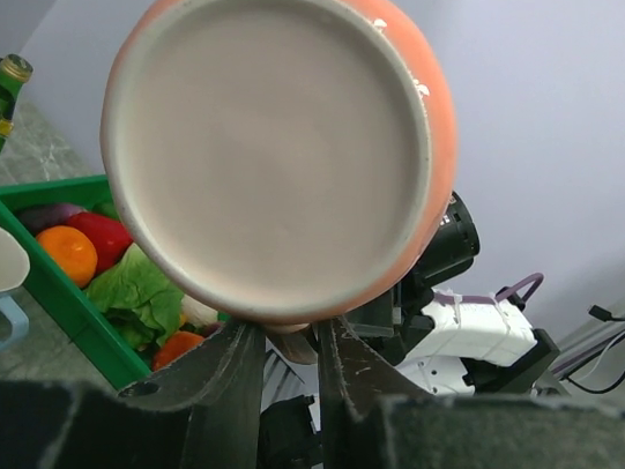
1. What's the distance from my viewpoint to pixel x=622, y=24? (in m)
About 0.660 m from the camera.
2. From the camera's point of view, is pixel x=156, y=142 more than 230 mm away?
no
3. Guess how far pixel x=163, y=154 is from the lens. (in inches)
4.6 in or so.
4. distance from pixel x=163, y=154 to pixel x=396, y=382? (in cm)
It's about 8.1 cm.
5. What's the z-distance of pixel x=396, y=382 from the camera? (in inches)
3.2 in or so.
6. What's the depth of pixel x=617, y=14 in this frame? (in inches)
Estimated at 25.9 in.
